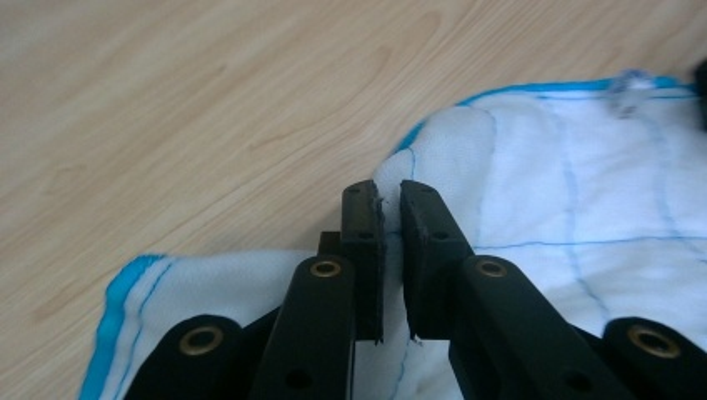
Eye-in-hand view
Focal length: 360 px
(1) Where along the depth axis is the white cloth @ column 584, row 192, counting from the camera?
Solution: Around 6.4 inches.
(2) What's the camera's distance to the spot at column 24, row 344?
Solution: Maybe 5.9 inches.
